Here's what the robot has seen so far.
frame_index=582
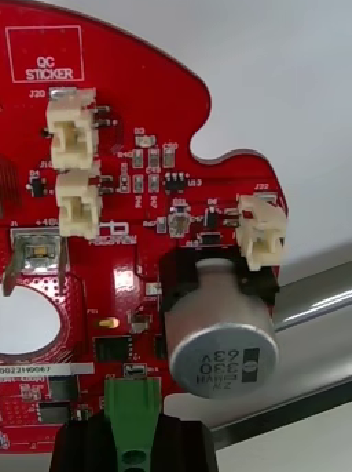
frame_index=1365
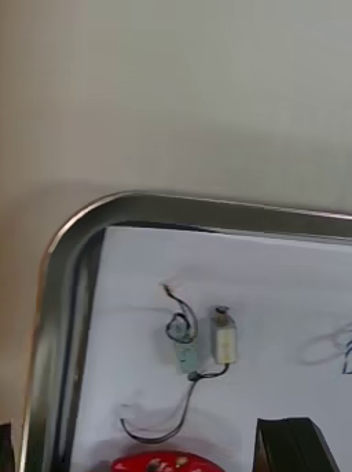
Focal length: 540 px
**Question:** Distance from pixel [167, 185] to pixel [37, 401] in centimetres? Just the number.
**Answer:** 11.0

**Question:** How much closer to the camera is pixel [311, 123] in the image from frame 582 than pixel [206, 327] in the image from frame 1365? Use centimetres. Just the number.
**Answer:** 12.7

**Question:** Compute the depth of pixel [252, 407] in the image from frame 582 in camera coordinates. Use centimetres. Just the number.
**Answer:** 17.0

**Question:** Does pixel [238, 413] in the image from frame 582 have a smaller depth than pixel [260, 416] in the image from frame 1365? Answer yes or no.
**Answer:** yes

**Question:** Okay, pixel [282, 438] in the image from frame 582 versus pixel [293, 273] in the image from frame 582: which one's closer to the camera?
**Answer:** pixel [293, 273] in the image from frame 582

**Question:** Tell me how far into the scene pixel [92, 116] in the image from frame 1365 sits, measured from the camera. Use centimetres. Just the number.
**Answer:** 23.5

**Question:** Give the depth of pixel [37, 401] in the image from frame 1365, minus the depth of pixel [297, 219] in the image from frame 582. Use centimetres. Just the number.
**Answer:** 6.7

